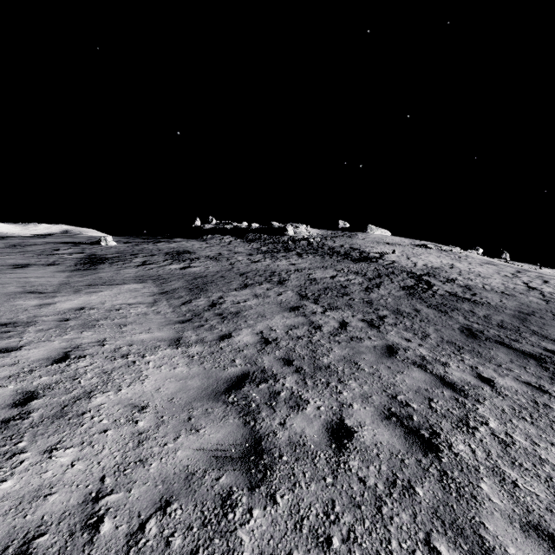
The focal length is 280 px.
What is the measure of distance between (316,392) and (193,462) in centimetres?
227

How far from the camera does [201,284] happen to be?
1377 centimetres

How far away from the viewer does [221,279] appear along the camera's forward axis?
1485cm

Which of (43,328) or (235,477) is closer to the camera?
(235,477)

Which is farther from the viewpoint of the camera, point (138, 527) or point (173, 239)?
point (173, 239)

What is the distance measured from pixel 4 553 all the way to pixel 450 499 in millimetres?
3676

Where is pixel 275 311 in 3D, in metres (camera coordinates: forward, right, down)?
(9.84, -0.08, 1.22)

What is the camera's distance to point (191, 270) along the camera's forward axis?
17.6 metres

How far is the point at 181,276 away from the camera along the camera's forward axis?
15.6m

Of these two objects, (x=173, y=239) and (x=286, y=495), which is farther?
(x=173, y=239)

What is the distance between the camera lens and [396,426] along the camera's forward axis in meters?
3.82

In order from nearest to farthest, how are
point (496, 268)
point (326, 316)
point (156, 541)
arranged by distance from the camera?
point (156, 541), point (326, 316), point (496, 268)

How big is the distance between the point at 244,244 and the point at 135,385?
1310 inches

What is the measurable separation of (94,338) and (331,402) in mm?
5151

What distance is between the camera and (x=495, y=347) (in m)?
7.94

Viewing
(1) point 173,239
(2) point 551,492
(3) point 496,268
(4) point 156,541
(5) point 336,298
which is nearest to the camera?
(4) point 156,541

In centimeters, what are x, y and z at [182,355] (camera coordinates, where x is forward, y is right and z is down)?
(573, -196, 160)

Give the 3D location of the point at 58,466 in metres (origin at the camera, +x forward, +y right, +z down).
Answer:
(2.69, -2.12, 1.84)

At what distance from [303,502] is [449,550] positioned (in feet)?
3.92

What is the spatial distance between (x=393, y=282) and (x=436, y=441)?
14.1 m

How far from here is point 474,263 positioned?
3072 cm

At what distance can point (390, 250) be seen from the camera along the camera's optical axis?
35719mm

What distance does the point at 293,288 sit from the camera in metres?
14.0
